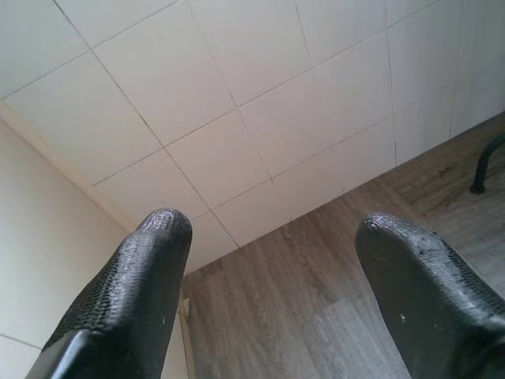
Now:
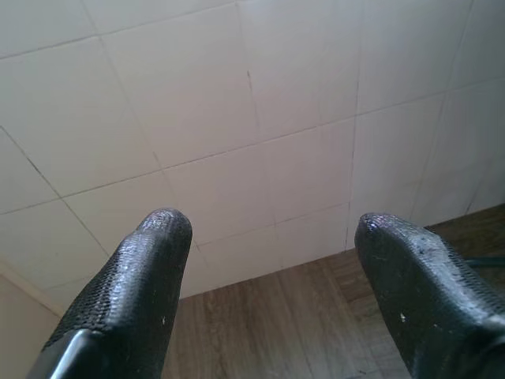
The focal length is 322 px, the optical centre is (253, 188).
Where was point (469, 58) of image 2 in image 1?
out of view
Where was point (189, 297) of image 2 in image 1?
[268, 233]
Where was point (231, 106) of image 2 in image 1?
[285, 38]
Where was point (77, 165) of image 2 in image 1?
[174, 114]
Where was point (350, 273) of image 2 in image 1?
[406, 182]
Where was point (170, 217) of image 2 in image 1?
on the gripper
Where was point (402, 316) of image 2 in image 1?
on the gripper
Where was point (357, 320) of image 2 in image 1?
[422, 215]
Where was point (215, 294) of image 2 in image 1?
[290, 225]
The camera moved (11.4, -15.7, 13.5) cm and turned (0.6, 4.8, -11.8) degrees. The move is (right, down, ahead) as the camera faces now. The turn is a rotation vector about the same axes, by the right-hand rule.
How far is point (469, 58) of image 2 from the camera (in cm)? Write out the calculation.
Match in image 1: out of view, so can't triangulate
Depth by eye ≈ 59.3 cm
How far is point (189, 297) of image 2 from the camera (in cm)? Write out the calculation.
Match in image 1: (268, 233)
Lens distortion: small
With the camera's turn undone = (268, 233) rotated by (-0.6, -4.8, 11.8) degrees = (231, 236)
Disparity in y = 236 - 297 = -61 px
Pixels from centre = 236 - 188 = 48 px
Depth = (focal length * move down - pixels from centre * move ahead) / disparity = (322 * (-15.7) - 48 * 13.5) / (-61) = (-5055.4 - 648) / (-61) = -5703.4 / (-61) = 93.5 cm
